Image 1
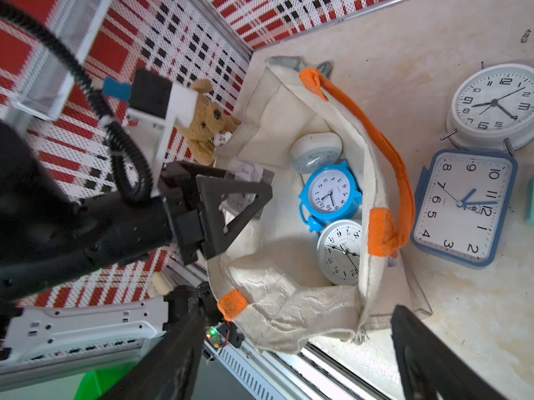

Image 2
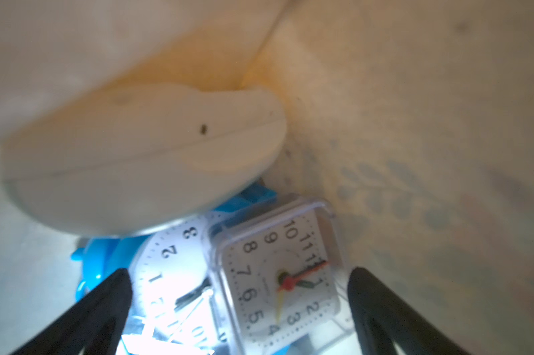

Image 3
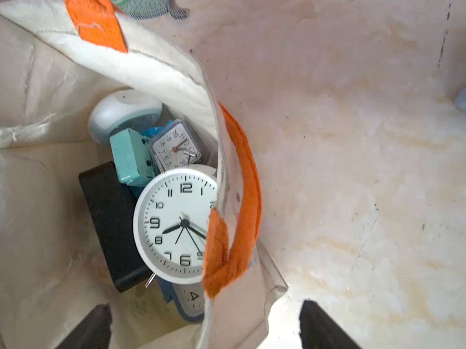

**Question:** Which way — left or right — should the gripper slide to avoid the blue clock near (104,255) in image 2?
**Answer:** right

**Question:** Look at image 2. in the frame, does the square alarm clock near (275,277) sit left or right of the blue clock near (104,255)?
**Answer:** right

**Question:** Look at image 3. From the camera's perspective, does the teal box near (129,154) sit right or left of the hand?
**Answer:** left

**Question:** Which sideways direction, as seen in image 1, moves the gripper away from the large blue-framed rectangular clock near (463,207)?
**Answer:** left

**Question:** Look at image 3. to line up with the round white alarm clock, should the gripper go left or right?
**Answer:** left

